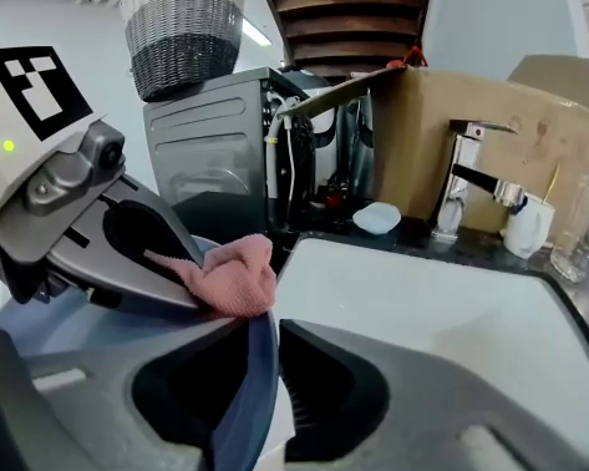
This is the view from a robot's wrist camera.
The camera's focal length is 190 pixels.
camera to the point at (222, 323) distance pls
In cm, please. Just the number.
9.3
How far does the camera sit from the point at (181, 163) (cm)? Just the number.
54.4
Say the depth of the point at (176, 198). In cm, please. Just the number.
62.8
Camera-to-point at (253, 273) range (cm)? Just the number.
11.3
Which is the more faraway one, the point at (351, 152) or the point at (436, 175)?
point at (351, 152)
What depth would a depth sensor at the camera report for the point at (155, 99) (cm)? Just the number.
42.3
